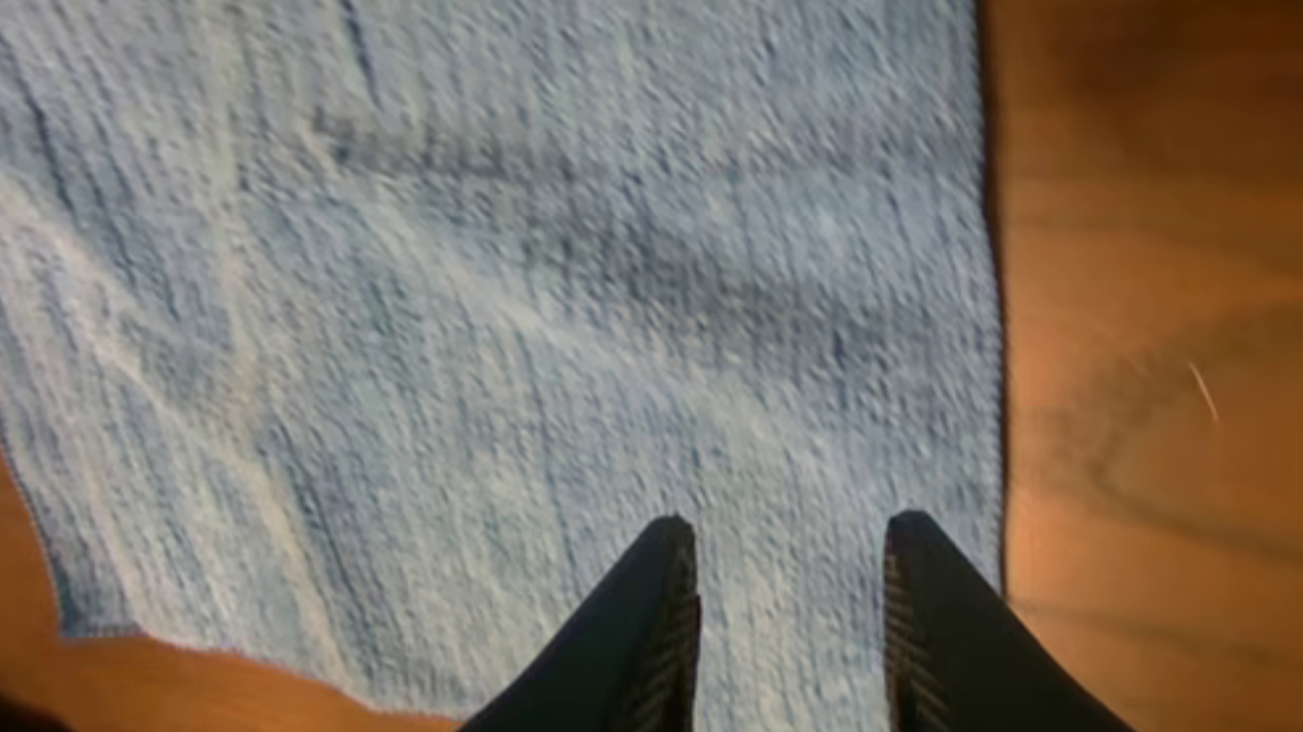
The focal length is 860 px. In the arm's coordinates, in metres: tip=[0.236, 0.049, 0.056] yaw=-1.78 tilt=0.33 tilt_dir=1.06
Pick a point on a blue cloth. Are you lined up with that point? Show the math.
Blue cloth: at (467, 256)
Going straight down, the gripper lands at: (899, 340)
Gap right in the picture ≈ -0.095 m
Gap up in the picture ≈ 0.006 m
Picture right, in the arm's axes = (cos(yaw), sin(yaw)) = (cos(-1.78), sin(-1.78)) = (-0.208, -0.978)
Picture up, in the arm's axes = (-sin(yaw), cos(yaw)) = (0.978, -0.208)
Move = gap right · picture right + gap up · picture up = -0.095 · (-0.208, -0.978) + 0.006 · (0.978, -0.208) = (0.026, 0.092) m
Goal = tip + move = (0.236, 0.049) + (0.026, 0.092) = (0.262, 0.141) m
Distance to move = √(0.026² + 0.092²) = 0.096 m
Lined up (within 0.02 m)? 0.096 ≥ 0.02, so no
